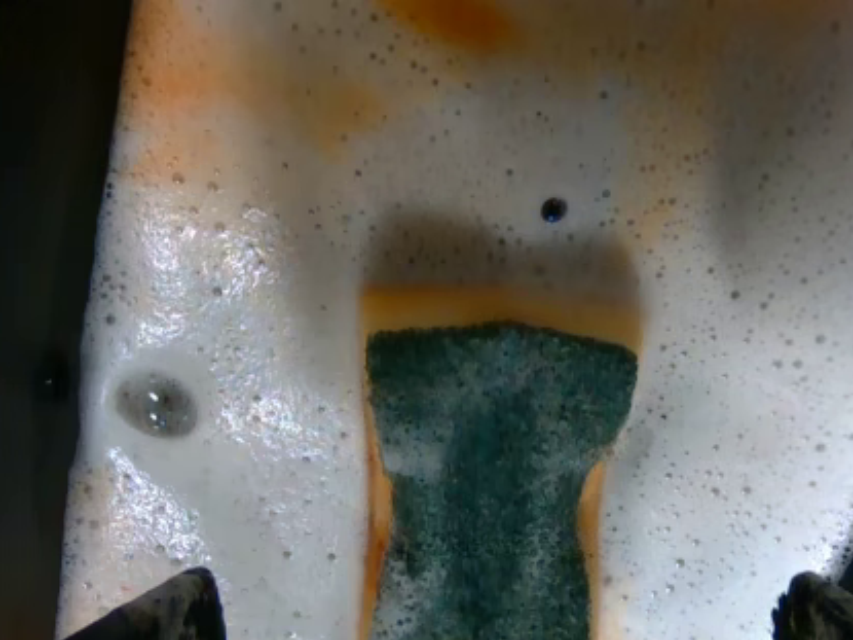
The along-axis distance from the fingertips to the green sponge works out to 36 mm.
